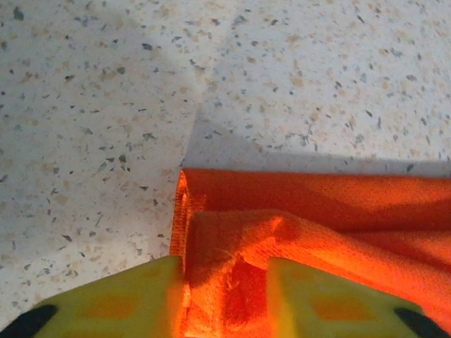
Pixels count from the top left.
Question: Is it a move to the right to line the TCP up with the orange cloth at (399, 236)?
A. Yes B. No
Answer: A

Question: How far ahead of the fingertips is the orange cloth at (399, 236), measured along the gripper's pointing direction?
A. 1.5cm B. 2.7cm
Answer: B

